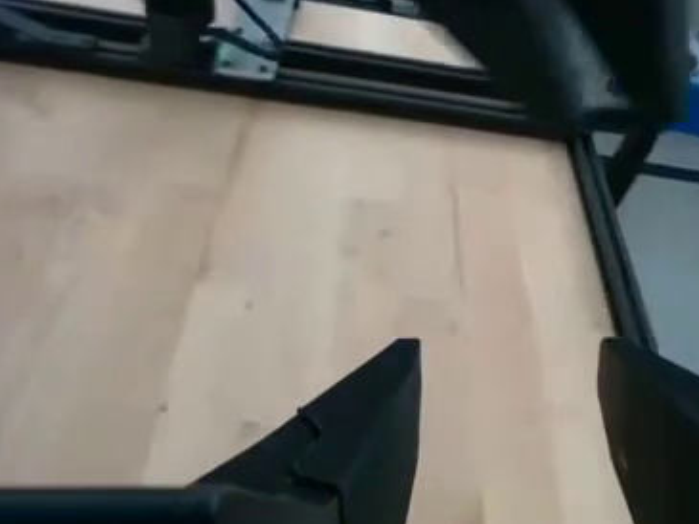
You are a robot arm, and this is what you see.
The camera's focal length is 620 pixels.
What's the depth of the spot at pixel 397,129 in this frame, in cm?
~56.8 centimeters
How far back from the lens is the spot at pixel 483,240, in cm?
~48.7 centimeters
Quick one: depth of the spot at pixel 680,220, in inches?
~69.9 inches
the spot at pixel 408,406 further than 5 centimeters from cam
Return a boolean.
True
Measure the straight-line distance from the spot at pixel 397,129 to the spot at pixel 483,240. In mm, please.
~146 millimeters
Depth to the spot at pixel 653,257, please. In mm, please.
~1663 millimeters
